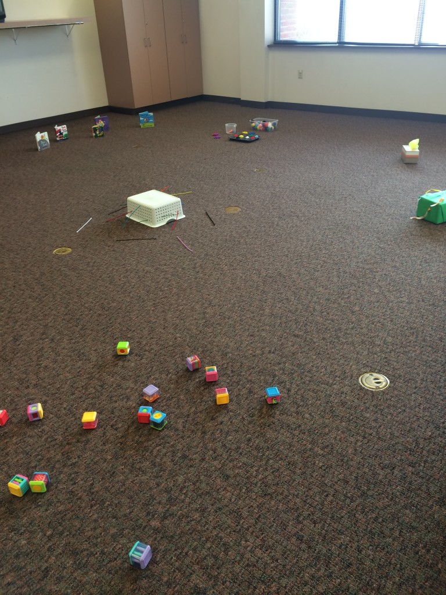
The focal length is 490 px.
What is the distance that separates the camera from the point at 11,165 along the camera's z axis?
4648mm

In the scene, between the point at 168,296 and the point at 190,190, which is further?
the point at 190,190

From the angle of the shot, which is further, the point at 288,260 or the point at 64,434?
the point at 288,260

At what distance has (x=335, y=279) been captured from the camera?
8.52 ft

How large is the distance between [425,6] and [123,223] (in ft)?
13.0

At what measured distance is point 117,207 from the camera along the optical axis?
362 centimetres

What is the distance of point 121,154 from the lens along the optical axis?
4.87m

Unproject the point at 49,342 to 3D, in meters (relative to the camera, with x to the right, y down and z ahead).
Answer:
(-0.78, 0.20, 2.22)

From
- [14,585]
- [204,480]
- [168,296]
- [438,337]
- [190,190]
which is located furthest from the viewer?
[190,190]

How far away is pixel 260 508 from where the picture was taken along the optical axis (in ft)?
4.78

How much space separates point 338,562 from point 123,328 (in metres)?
1.36

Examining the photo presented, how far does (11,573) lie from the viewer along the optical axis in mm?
1318

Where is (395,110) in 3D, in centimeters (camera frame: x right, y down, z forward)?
(193, -209, 552)

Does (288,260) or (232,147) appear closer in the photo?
(288,260)

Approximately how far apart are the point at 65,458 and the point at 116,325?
0.77 metres

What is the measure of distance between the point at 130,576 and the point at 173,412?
0.60m

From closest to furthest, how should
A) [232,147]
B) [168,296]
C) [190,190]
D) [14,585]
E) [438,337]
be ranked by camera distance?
1. [14,585]
2. [438,337]
3. [168,296]
4. [190,190]
5. [232,147]

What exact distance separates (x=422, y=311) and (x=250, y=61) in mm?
4957

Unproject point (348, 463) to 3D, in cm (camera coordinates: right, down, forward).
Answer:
(40, 53, 158)

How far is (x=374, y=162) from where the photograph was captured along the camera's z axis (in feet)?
14.1

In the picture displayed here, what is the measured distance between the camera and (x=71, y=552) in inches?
53.7

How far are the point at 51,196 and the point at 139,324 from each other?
207 cm

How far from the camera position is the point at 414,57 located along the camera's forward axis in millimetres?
5152
